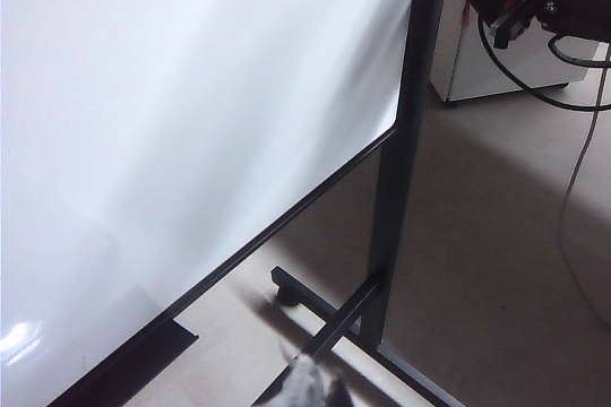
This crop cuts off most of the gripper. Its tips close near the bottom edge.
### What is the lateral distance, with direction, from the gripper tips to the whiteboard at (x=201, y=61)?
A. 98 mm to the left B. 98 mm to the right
A.

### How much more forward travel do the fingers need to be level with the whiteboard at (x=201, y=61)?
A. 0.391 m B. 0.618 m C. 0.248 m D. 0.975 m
C.

